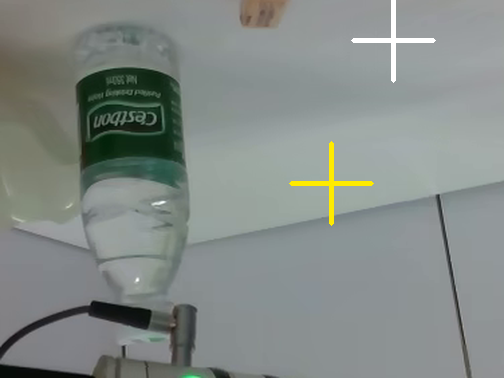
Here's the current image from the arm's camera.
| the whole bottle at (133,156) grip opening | 0.058 m |
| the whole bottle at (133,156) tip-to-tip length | 0.155 m |
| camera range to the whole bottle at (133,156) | 0.445 m |
